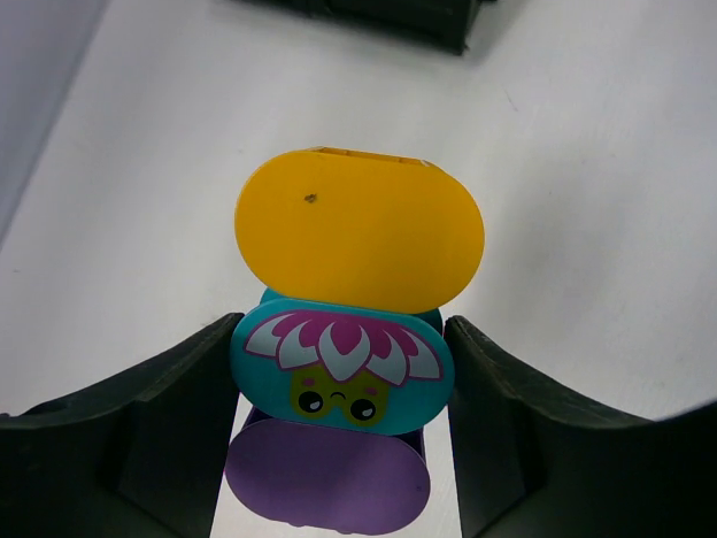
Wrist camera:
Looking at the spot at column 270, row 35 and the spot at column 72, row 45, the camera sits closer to the spot at column 270, row 35.
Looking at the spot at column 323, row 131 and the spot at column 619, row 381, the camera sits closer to the spot at column 619, row 381.
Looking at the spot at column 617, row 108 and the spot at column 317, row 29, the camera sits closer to the spot at column 617, row 108.
